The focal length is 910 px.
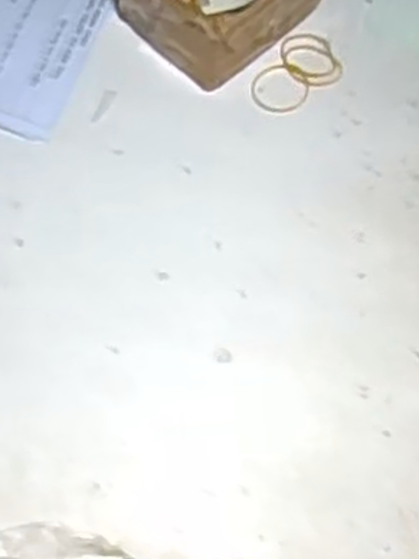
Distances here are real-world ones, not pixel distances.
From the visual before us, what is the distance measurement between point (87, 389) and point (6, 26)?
12.06 inches

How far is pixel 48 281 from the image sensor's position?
2.114ft

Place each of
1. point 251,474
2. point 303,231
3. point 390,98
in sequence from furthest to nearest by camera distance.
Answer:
point 390,98 > point 303,231 > point 251,474

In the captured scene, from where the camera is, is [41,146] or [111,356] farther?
[41,146]

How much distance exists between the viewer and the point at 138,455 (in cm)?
58.8

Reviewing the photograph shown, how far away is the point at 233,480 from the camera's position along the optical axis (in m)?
0.59

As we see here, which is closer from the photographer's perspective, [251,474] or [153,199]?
[251,474]

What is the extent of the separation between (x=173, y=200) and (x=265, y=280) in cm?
9.2

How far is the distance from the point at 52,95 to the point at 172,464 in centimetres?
30.2

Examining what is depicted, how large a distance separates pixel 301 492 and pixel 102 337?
6.71 inches

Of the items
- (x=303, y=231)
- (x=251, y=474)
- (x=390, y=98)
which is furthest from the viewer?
(x=390, y=98)

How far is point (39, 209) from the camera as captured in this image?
0.67 m

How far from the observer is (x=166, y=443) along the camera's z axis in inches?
23.44

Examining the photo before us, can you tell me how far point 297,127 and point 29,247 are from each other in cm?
22.5

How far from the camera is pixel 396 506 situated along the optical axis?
0.59 metres

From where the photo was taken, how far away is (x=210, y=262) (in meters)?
0.66

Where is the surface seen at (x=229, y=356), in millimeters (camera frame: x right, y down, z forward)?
(14, 53, 628)

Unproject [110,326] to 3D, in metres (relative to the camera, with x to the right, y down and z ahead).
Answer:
(-0.069, 0.033, 0.633)

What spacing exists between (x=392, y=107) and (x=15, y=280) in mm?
323

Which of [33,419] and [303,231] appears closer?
[33,419]

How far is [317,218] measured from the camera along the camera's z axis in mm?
687

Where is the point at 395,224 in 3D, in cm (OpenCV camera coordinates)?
(13.4, -3.8, 69.8)

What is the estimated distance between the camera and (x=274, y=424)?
1.985 ft
